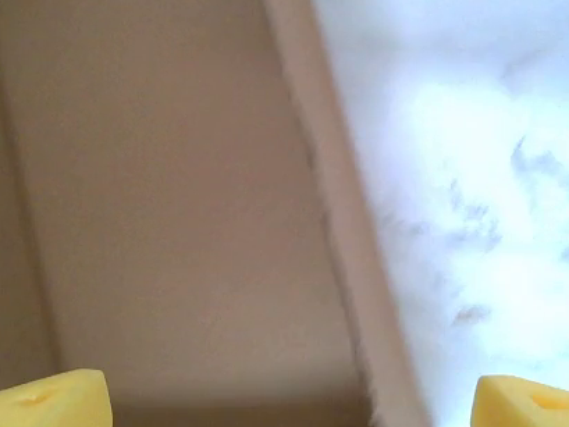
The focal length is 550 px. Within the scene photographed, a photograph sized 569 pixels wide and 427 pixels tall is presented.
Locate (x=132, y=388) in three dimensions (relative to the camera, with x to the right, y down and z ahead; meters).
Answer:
(-0.068, 0.078, 0.248)

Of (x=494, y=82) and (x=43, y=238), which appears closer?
(x=494, y=82)

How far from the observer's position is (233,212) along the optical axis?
0.746 ft

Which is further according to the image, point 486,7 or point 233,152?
point 233,152

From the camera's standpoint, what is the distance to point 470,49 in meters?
0.19

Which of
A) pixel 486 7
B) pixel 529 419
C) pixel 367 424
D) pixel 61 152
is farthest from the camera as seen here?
pixel 61 152

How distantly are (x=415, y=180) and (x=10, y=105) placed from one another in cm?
19.8

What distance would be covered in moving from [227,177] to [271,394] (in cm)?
9.0

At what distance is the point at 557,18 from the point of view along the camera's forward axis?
0.18 meters

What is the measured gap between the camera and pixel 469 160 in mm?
195

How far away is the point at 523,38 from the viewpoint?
0.614 feet

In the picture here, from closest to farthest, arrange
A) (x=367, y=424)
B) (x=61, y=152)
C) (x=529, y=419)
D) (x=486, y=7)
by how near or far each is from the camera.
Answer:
(x=529, y=419), (x=486, y=7), (x=367, y=424), (x=61, y=152)

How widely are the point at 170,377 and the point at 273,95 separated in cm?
12.9

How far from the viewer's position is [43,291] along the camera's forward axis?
26.2 centimetres

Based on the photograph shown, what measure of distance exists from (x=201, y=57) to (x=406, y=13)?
0.284 feet

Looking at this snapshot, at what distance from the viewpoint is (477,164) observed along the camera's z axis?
19.4cm

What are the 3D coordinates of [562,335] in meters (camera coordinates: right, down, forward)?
(0.095, 0.042, 0.188)

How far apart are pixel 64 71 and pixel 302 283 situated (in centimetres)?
14.9

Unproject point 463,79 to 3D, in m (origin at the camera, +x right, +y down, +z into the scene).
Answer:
(0.065, -0.048, 0.194)

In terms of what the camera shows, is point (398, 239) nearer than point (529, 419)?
No

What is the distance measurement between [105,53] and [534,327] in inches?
8.27

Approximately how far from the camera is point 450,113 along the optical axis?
197 millimetres

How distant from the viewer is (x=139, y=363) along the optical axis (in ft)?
0.81
